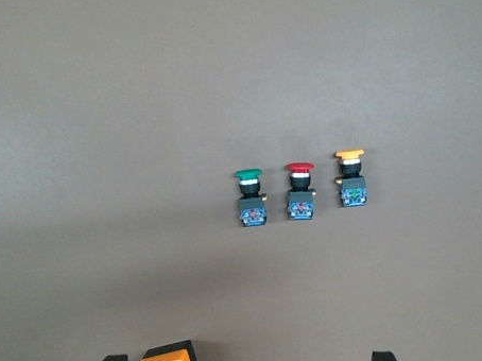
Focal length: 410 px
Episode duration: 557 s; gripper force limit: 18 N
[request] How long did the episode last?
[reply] The episode lasted 557 s.
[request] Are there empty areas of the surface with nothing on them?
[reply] Yes, there are.
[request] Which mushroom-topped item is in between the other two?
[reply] The red-topped one is between the green-topped one and the yellow-orange-topped one.
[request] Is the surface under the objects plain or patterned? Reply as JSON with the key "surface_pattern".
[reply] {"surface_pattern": "plain"}
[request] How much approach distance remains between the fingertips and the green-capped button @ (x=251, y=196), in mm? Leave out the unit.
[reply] 418
